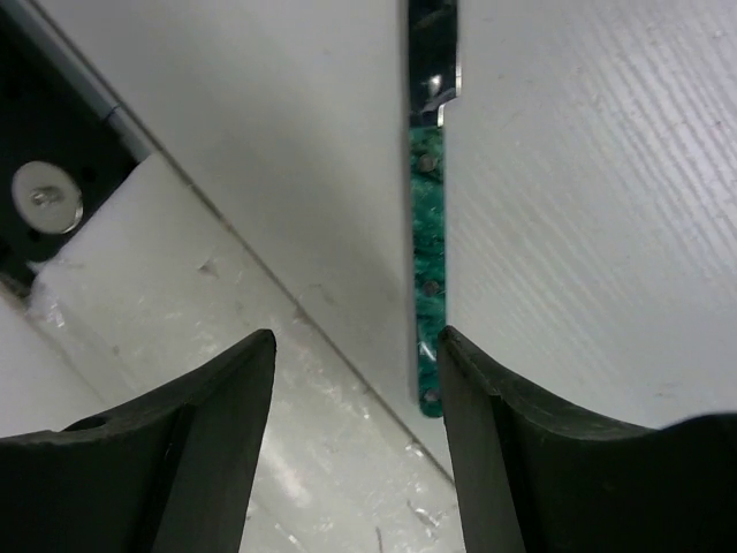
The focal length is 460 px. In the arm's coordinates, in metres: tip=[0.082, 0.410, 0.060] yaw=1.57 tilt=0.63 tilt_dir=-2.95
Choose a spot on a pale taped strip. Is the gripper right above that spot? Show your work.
Pale taped strip: at (311, 403)
Spot straight below the gripper: (370, 304)
Error right in the image ≈ -0.027 m
Error up in the image ≈ -0.047 m
Image right, in the arm's axes = (cos(yaw), sin(yaw)) = (cos(1.57), sin(1.57)) = (0.001, 1.000)
Image up, in the arm's axes = (-sin(yaw), cos(yaw)) = (-1.000, 0.001)
Move = error right · image right + error up · image up = -0.027 · (0.001, 1.000) + (-0.047) · (-1.000, 0.001) = (0.047, -0.027) m
Goal = tip + move = (0.082, 0.410) + (0.047, -0.027) = (0.129, 0.383) m
Distance to move = √(0.047² + (-0.027)²) = 0.054 m
Lined up (within 0.02 m)? 0.054 ≥ 0.02, so no
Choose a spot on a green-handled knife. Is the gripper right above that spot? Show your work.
Green-handled knife: at (428, 230)
Spot straight below the gripper: (370, 304)
Error right in the image ≈ 0.023 m
Error up in the image ≈ 0.031 m
Image right, in the arm's axes = (cos(yaw), sin(yaw)) = (cos(1.57), sin(1.57)) = (0.001, 1.000)
Image up, in the arm's axes = (-sin(yaw), cos(yaw)) = (-1.000, 0.001)
Move = error right · image right + error up · image up = 0.023 · (0.001, 1.000) + 0.031 · (-1.000, 0.001) = (-0.031, 0.023) m
Goal = tip + move = (0.082, 0.410) + (-0.031, 0.023) = (0.051, 0.433) m
Distance to move = √((-0.031)² + 0.023²) = 0.039 m
Lined up (within 0.02 m)? 0.039 ≥ 0.02, so no
